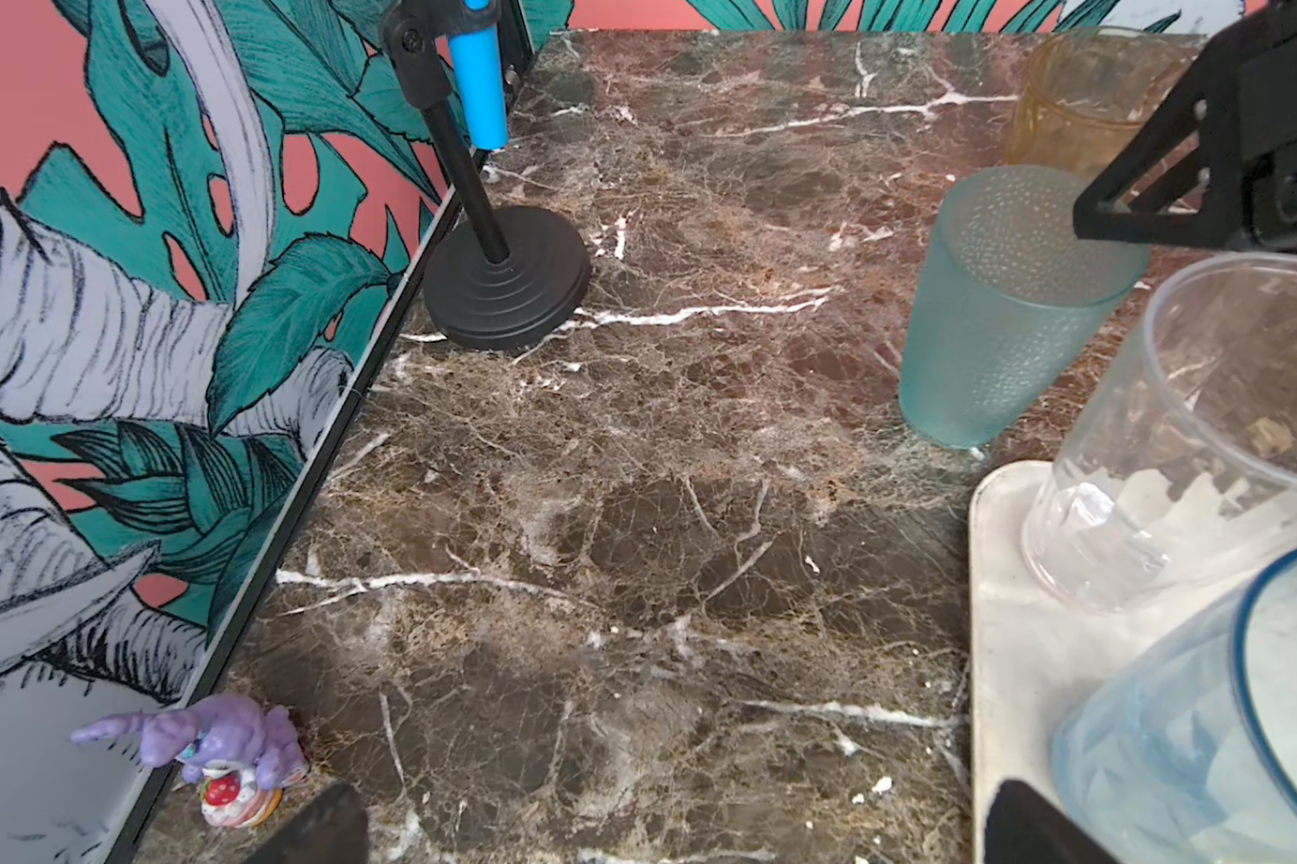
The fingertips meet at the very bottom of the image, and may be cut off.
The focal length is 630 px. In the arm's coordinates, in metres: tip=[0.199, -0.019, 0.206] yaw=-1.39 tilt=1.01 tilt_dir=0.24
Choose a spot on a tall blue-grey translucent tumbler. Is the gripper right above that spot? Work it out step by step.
Tall blue-grey translucent tumbler: at (1021, 289)
Where the gripper would land: (705, 848)
Offset right in the image: about 0.133 m
Offset up in the image: about 0.173 m
Image right, in the arm's axes = (cos(yaw), sin(yaw)) = (cos(-1.39), sin(-1.39)) = (0.180, -0.984)
Image up, in the arm's axes = (-sin(yaw), cos(yaw)) = (0.984, 0.180)
Move = offset right * image right + offset up * image up = 0.133 * (0.180, -0.984) + 0.173 * (0.984, 0.180) = (0.194, -0.100) m
New position = tip + move = (0.199, -0.019) + (0.194, -0.100) = (0.393, -0.119) m
Length of the move = sqrt(0.194^2 + (-0.100)^2) = 0.218 m
Lined up (within 0.02 m)? 0.218 >= 0.02, so no
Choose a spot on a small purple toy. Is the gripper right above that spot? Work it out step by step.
Small purple toy: at (233, 745)
Where the gripper would land: (705, 848)
Offset right in the image: about -0.193 m
Offset up in the image: about 0.036 m
Image right, in the arm's axes = (cos(yaw), sin(yaw)) = (cos(-1.39), sin(-1.39)) = (0.180, -0.984)
Image up, in the arm's axes = (-sin(yaw), cos(yaw)) = (0.984, 0.180)
Move = offset right * image right + offset up * image up = -0.193 * (0.180, -0.984) + 0.036 * (0.984, 0.180) = (0.001, 0.196) m
New position = tip + move = (0.199, -0.019) + (0.001, 0.196) = (0.200, 0.177) m
Length of the move = sqrt(0.001^2 + 0.196^2) = 0.196 m
Lined up (within 0.02 m)? 0.196 >= 0.02, so no
